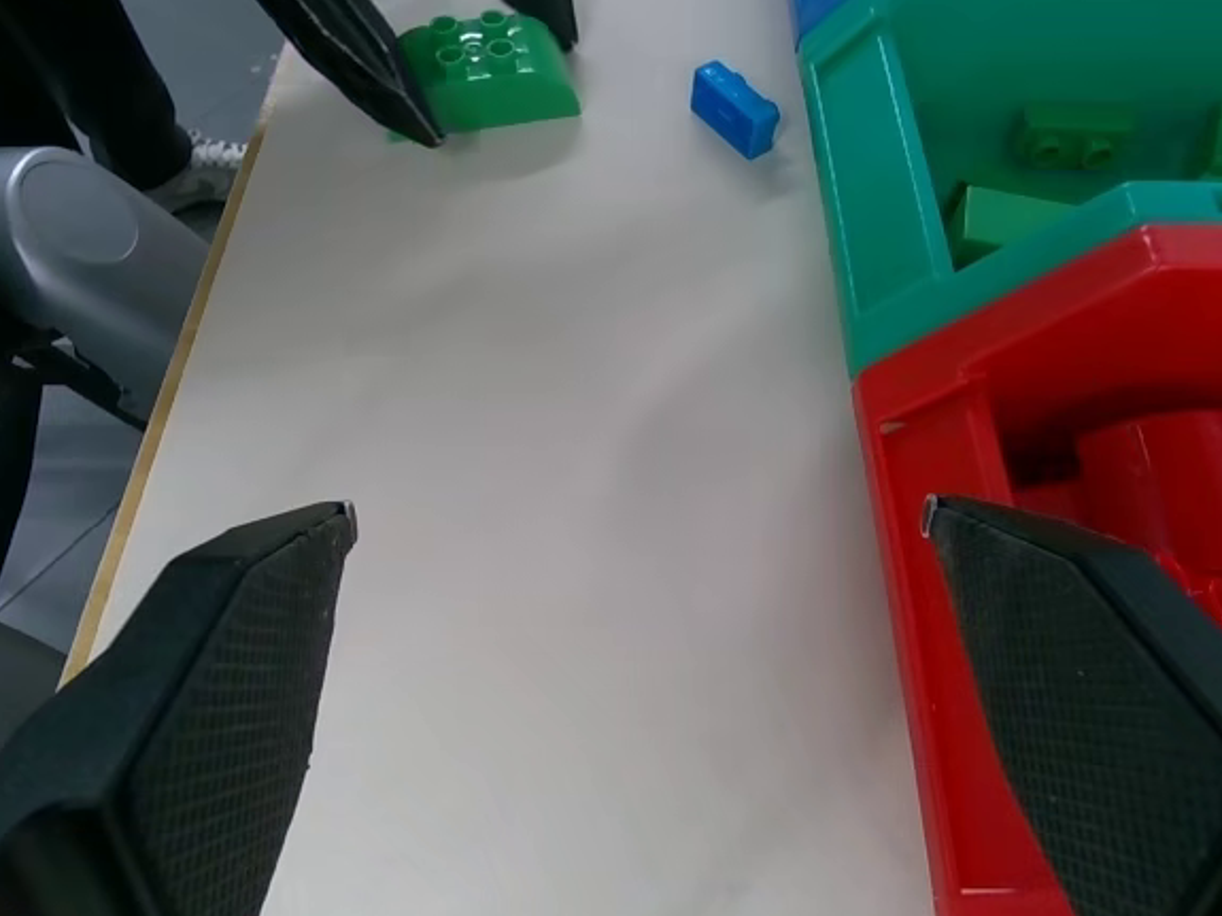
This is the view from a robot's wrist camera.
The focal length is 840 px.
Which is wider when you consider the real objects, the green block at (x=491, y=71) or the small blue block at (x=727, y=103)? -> The green block
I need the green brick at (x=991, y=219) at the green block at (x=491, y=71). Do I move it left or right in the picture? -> Left
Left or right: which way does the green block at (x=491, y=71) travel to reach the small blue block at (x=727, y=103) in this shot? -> Right
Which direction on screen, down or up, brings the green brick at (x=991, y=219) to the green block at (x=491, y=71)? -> Up
